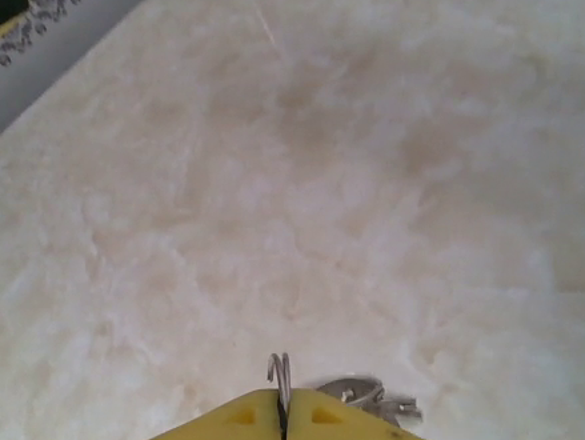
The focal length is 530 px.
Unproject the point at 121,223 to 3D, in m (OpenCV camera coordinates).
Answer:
(-0.142, 0.003, 0.435)

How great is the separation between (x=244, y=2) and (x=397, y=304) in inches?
16.07

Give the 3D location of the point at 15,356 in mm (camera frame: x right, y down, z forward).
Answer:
(-211, 104, 392)

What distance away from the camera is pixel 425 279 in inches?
11.90

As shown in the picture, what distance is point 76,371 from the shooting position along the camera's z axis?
1.185 ft

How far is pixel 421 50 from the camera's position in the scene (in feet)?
1.359

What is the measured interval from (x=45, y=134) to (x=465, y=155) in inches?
17.82

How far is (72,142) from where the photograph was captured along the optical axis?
0.542m

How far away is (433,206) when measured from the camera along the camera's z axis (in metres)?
0.328

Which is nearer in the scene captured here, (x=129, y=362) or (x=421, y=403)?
(x=421, y=403)

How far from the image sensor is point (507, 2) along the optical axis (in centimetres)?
40.8

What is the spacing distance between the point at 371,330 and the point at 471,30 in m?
0.254

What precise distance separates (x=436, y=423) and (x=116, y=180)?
34.3 cm

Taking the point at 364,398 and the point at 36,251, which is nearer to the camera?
the point at 364,398

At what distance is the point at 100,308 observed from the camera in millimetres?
387

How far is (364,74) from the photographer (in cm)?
42.5

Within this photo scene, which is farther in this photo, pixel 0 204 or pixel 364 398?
pixel 0 204

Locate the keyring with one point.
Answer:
[280, 379]
